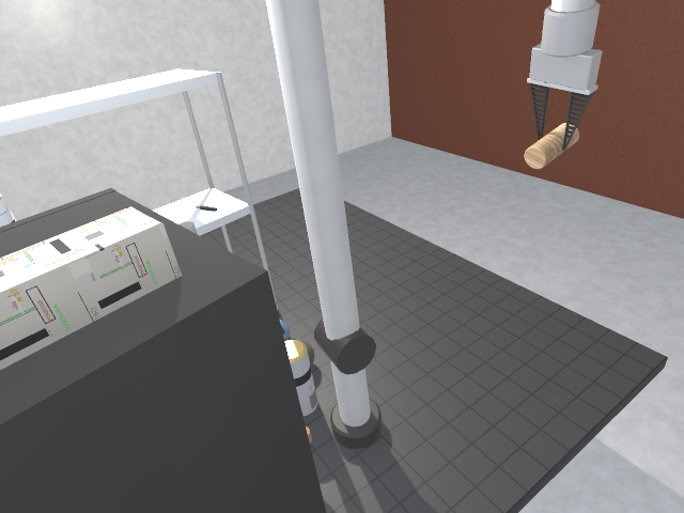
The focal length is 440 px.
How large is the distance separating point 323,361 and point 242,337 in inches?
23.94

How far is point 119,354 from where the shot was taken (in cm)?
22.5

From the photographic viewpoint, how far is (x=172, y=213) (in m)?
0.899

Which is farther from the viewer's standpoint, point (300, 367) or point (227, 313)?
point (300, 367)

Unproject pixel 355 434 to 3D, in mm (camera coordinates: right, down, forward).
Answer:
(20, 272, 677)

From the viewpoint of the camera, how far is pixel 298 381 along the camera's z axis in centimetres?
71.3

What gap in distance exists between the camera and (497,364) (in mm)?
808

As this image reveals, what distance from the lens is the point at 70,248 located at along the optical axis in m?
0.249

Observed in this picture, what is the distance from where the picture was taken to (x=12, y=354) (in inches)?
8.93

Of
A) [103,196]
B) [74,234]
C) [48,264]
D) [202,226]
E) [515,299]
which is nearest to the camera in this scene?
[48,264]

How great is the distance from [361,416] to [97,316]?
50.7 cm

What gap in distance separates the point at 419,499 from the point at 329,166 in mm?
474

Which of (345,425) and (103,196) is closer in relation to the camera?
(103,196)

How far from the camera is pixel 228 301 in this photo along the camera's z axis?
0.263 meters

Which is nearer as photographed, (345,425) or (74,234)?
(74,234)

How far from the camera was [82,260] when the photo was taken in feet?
0.781

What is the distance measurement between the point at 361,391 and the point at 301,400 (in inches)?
5.11

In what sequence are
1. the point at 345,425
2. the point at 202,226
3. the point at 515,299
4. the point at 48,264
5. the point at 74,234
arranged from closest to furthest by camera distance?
the point at 48,264
the point at 74,234
the point at 345,425
the point at 202,226
the point at 515,299

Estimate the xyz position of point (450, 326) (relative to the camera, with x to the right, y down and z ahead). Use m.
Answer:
(0.223, 0.144, 0.910)

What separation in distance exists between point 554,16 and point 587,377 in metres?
0.570

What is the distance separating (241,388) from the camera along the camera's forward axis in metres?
0.291

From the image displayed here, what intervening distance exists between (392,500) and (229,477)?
1.288 ft

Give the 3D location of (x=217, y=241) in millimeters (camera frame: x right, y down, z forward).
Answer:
(-382, -48, 1359)
